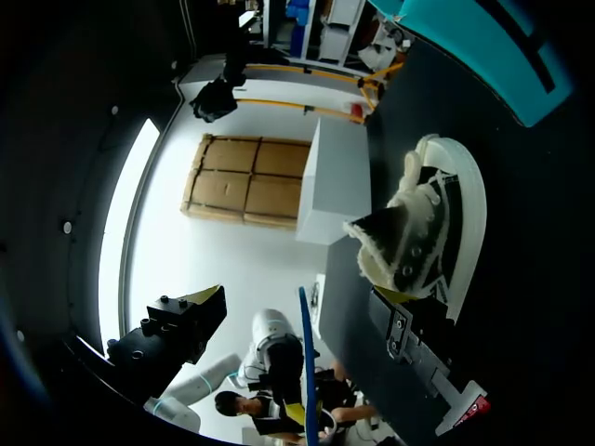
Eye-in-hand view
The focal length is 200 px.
Between the shoe at <414, 227> and pixel <326, 363>, the lens is nearest to the shoe at <414, 227>.
Between pixel <231, 196> and pixel <342, 289>, the lens is nearest to pixel <342, 289>.
Between pixel <139, 249> and pixel <323, 124>, the lens is nearest to pixel <323, 124>.
The camera depth at pixel <266, 215> is one hundred fifty-three centimetres.
In this image, the depth of pixel <249, 233> is roughly one hundred fifty-nine centimetres.
